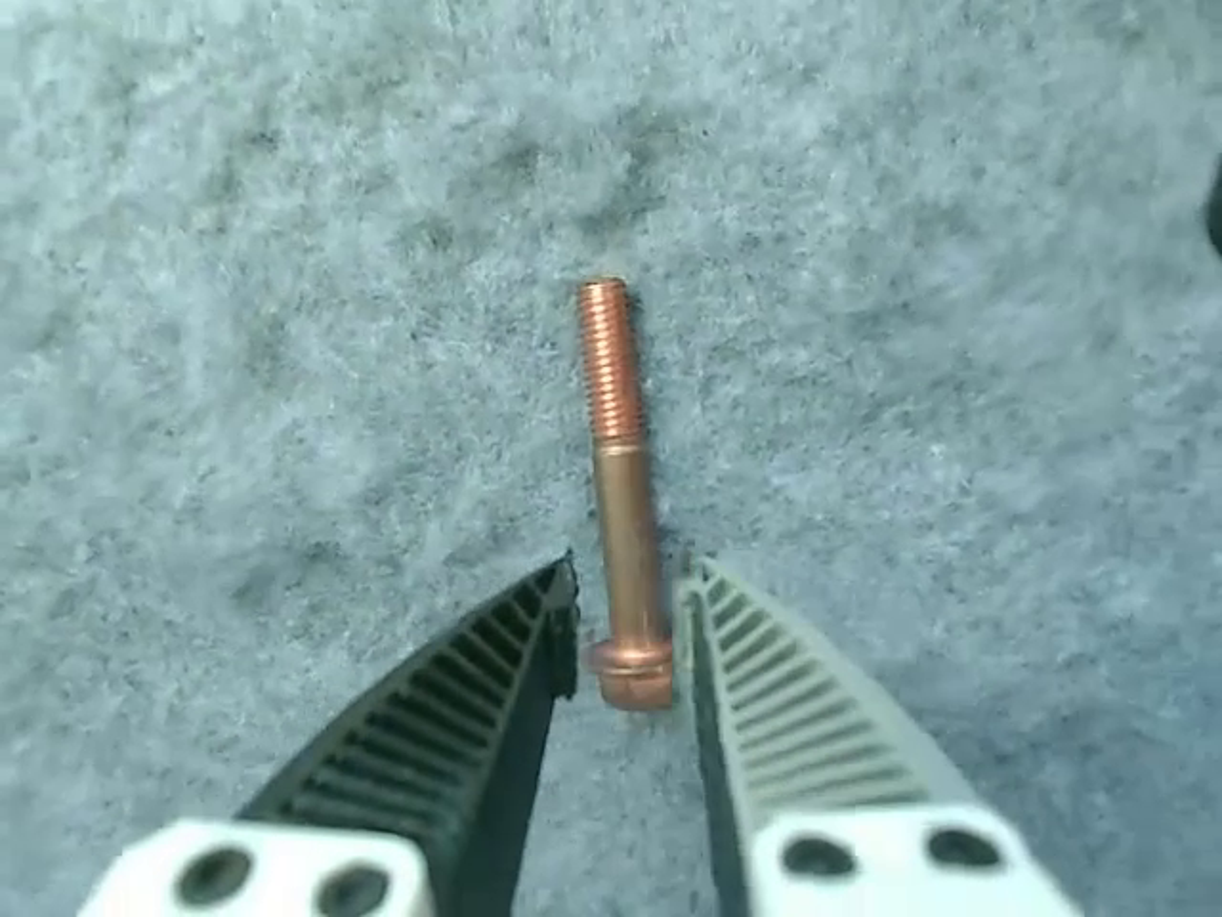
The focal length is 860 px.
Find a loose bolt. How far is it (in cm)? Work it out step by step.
Position in the image: (615, 480)
Opposite edges: (619, 279), (633, 710)
Apparent size = √((633 - 619)² + (710 - 279)²) = 431 px
Actual size ≈ 7.4 cm
Distance = focal length × actual size / apparent size = 860 × 7.4 / 431 = 14.8 cm
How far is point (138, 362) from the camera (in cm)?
15.4
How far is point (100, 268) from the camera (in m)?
0.153
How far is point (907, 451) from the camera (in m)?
0.156
